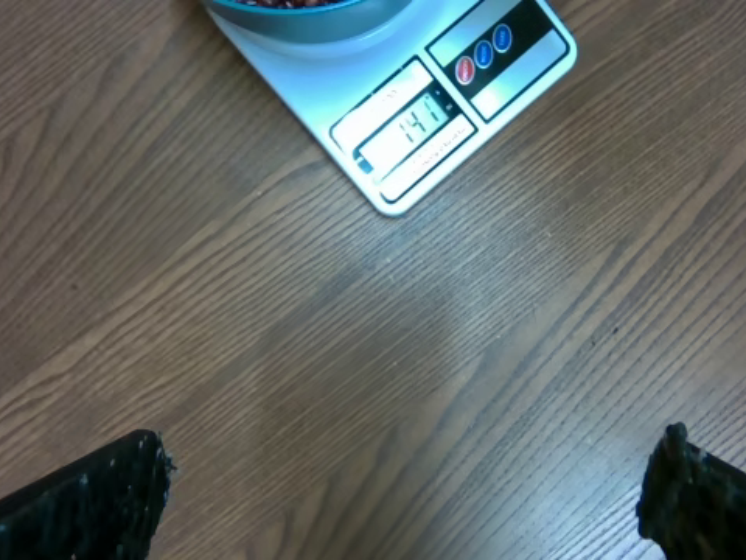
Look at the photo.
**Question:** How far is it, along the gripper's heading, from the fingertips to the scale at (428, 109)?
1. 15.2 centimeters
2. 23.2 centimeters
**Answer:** 2. 23.2 centimeters

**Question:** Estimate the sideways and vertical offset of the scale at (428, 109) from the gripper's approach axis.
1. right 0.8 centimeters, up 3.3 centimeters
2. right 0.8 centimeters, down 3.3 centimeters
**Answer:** 1. right 0.8 centimeters, up 3.3 centimeters

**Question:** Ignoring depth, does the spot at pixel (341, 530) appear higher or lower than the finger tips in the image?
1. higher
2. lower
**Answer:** 2. lower

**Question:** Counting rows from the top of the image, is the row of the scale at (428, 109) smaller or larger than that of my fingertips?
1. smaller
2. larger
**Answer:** 1. smaller

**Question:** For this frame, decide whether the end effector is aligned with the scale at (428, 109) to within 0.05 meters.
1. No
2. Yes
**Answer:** 2. Yes

